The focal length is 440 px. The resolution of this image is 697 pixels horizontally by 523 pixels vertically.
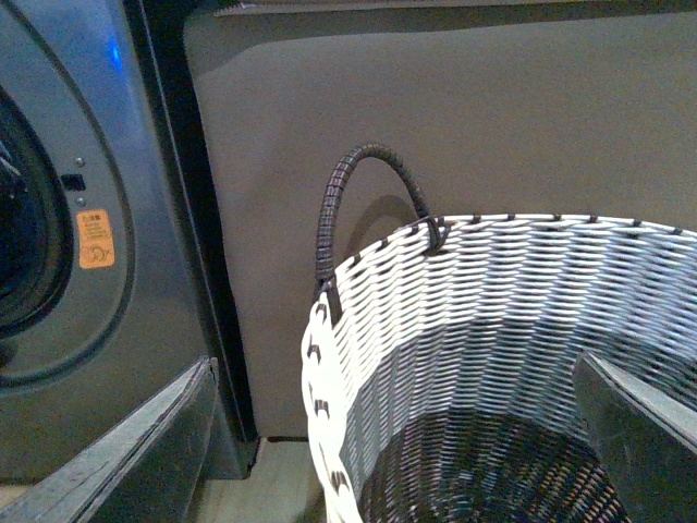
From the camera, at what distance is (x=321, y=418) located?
192 millimetres

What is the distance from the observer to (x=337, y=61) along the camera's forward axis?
10.59 inches

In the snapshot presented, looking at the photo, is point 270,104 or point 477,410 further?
point 477,410

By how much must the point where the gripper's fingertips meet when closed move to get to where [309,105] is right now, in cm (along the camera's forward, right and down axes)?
(18.2, -3.3, -12.8)

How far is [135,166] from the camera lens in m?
0.311

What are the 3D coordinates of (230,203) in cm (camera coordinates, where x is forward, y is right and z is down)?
(33.3, -9.1, -4.9)

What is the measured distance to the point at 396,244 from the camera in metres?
0.309

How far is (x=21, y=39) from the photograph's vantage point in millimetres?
270

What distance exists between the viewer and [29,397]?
1.457 ft

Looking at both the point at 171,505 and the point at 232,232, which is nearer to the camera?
the point at 171,505

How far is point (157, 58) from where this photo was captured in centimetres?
28.8

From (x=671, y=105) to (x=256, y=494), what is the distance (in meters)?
0.579

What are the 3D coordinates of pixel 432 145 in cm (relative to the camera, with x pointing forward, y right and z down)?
(29.3, 5.7, -8.2)

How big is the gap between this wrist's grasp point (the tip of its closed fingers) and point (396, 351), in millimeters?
259

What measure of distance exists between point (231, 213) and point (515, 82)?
220mm

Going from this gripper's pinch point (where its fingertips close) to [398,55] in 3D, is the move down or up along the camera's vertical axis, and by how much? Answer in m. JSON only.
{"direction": "up", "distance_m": 0.153}

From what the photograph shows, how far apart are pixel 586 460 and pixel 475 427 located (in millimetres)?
365

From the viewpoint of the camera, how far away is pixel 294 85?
27.7 cm

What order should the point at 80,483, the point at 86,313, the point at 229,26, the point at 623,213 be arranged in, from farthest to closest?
the point at 86,313 → the point at 623,213 → the point at 229,26 → the point at 80,483

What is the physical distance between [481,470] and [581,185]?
313 millimetres

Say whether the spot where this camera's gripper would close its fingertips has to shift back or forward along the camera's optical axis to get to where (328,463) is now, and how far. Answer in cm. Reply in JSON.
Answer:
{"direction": "forward", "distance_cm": 9.1}

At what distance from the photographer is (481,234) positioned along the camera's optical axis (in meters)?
0.323

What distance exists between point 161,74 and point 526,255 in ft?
0.958

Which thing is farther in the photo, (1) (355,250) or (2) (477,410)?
(2) (477,410)

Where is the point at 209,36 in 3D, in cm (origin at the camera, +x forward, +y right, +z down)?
(26.9, -8.7, -14.4)

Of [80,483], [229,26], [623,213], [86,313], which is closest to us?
[80,483]

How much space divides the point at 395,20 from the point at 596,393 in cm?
24.4
